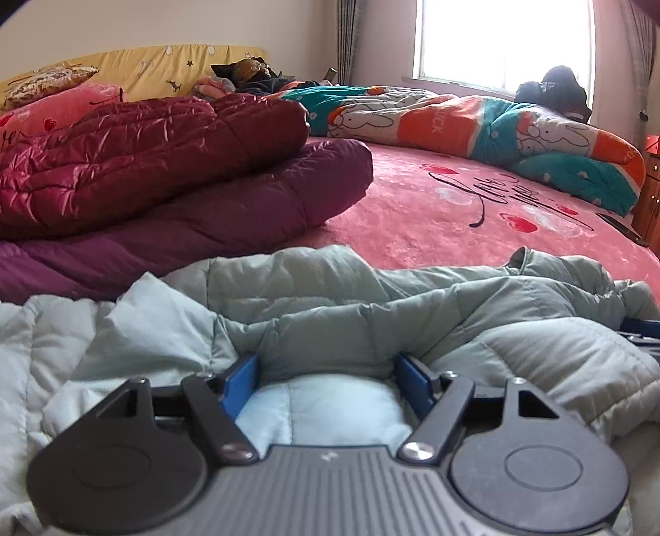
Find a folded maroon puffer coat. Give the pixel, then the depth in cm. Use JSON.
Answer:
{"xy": [144, 157], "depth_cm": 20.9}

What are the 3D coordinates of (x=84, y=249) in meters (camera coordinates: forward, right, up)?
(0.161, -0.168, 0.026)

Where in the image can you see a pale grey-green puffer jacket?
[371,305]

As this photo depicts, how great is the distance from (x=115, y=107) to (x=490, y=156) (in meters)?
0.832

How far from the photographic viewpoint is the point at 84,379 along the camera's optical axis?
10.1 cm

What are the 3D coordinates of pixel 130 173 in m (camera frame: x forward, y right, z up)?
(0.194, -0.157, 0.090)

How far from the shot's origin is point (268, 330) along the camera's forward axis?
139 millimetres

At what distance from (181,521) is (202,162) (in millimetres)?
235

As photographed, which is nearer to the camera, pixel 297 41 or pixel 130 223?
pixel 130 223

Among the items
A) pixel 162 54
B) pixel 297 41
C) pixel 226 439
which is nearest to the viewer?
pixel 226 439

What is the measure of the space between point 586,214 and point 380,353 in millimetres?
550

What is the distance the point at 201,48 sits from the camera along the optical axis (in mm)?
1228

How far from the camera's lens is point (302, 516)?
0.041 meters

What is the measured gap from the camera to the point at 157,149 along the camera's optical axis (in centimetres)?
21.9

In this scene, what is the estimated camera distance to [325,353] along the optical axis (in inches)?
5.71

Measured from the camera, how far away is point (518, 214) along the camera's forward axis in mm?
341

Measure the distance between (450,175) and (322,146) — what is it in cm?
31.2

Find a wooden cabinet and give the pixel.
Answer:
(652,186)

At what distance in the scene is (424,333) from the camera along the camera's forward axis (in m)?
0.155

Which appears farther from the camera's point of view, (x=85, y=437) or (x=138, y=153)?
(x=138, y=153)
